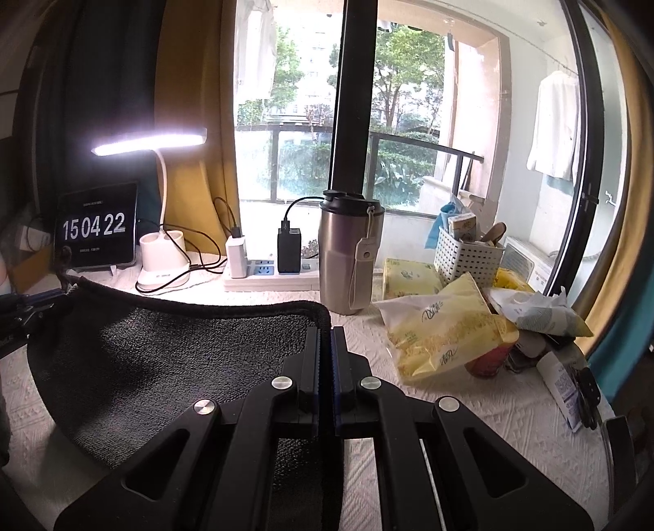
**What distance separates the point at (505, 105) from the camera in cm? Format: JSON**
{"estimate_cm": 134.2}

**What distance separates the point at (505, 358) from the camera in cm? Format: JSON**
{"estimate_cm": 22.9}

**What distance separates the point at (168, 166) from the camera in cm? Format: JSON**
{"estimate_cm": 35.5}

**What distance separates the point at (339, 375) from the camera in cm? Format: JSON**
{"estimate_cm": 8.3}

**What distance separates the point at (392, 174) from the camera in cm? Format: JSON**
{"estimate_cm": 202.4}

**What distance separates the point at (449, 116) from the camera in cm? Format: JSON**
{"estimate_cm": 204.8}

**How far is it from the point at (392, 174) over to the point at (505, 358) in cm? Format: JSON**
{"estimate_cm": 204.9}

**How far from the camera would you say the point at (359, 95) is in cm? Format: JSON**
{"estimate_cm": 43.7}

